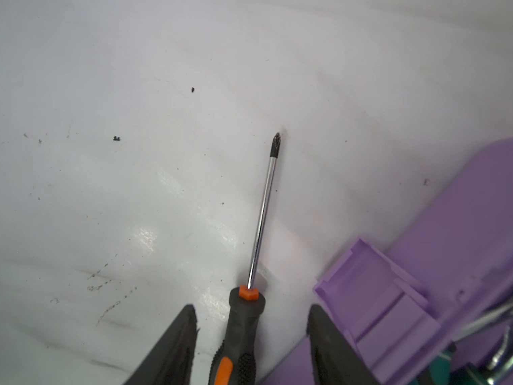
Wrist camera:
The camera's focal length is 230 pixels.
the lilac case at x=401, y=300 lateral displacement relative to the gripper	7 cm to the right
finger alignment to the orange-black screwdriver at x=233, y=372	1 cm to the left; 7 cm down
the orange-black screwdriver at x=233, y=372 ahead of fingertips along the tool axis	2 cm
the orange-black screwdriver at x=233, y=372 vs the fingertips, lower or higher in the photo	lower
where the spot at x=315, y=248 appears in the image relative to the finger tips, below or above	above
